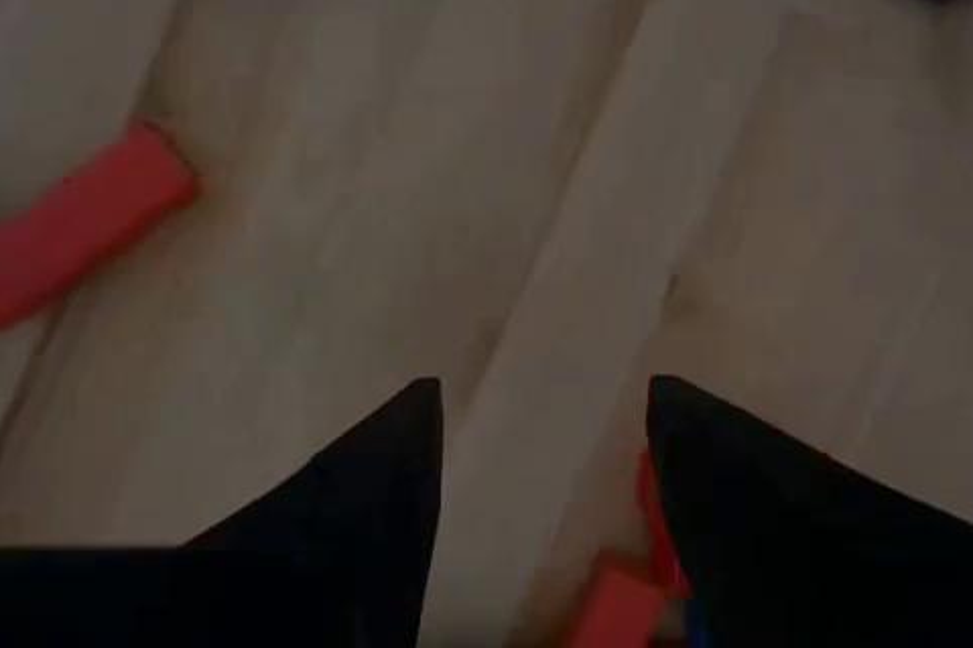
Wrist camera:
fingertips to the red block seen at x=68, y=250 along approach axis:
9.2 centimeters
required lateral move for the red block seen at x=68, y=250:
left
